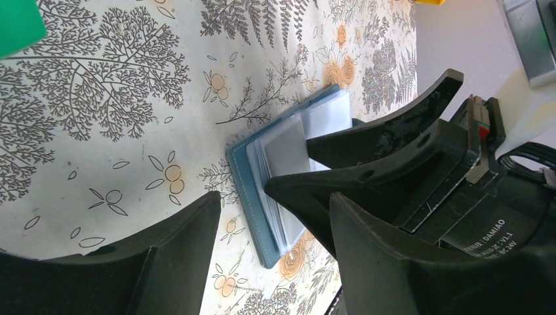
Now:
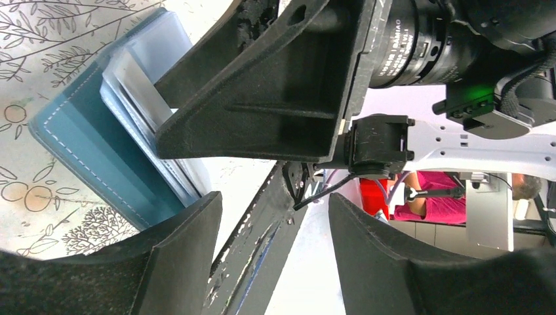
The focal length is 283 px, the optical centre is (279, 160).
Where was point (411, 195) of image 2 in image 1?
hidden
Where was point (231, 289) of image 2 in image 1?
out of view
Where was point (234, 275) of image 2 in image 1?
out of view
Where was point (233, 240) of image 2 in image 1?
out of view
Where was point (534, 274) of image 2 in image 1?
on the gripper
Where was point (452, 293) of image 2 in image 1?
on the gripper
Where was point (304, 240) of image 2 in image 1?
out of view
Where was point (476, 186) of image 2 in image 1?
out of view
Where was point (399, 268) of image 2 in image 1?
on the gripper
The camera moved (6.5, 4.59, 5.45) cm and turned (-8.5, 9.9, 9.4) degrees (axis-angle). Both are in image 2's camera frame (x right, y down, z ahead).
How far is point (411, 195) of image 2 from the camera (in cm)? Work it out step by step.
In image 1: hidden, so can't triangulate
Estimated depth: about 150.2 cm
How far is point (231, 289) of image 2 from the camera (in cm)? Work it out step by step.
In image 1: out of view, so can't triangulate
Estimated depth: about 28.3 cm
